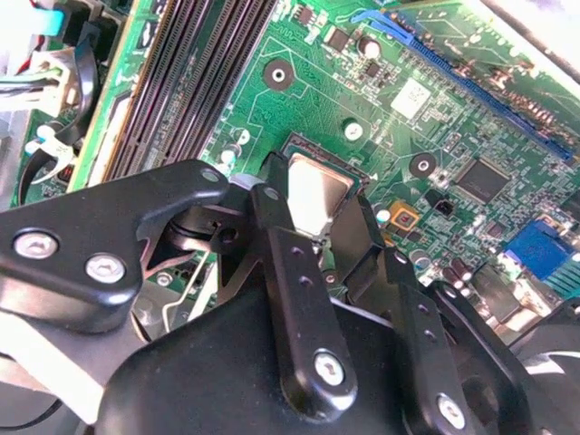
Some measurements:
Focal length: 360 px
sensor-to-spot at (219, 27) distance: 5.0 in.
the spot at (537, 141) distance from viewpoint: 5.9 in.
the spot at (177, 278) to the spot at (211, 331) depth separation: 4.8 in.
the spot at (227, 170) minus the spot at (213, 242) depth: 2.0 in.
